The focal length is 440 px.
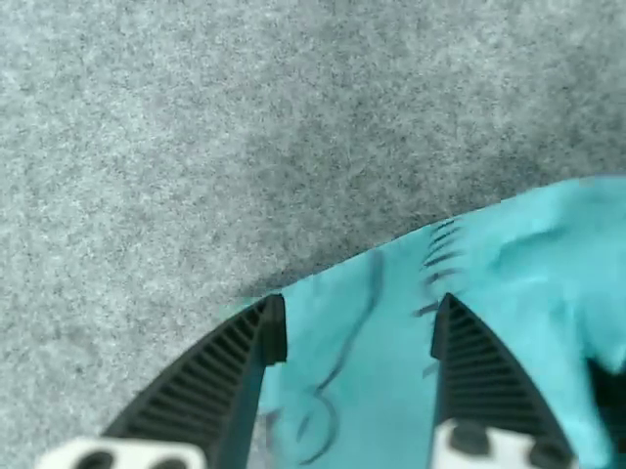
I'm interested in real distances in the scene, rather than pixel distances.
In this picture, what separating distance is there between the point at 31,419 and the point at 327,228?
0.486 ft

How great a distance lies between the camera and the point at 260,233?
185 mm

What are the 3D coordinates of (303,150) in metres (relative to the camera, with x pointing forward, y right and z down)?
(0.186, -0.003, -0.036)

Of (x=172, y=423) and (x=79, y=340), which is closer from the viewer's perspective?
(x=172, y=423)

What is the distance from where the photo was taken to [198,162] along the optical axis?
0.186 metres

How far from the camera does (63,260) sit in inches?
7.33

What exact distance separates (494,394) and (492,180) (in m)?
0.119

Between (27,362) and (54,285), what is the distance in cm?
3.4

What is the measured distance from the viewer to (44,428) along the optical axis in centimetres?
18.5

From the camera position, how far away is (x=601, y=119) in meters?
0.185

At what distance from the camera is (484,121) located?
0.185 meters

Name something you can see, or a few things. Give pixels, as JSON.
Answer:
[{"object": "teal shirt", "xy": [528, 245]}]

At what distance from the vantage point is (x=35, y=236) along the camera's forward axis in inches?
7.34

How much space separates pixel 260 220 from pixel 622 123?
157 mm

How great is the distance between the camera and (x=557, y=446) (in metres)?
0.073

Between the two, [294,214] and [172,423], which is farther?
[294,214]

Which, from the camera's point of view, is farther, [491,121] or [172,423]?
[491,121]

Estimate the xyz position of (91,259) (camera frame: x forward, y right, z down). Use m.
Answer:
(0.186, -0.092, 0.010)
